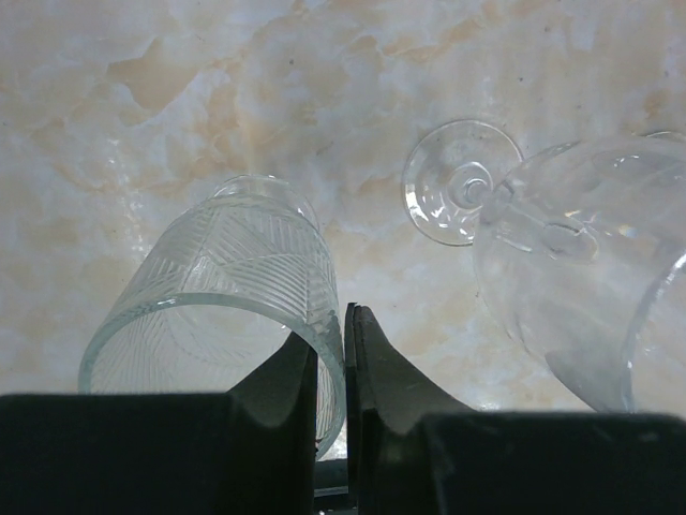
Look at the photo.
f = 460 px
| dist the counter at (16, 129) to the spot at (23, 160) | 1.5cm |
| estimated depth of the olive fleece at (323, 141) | Not in this picture |
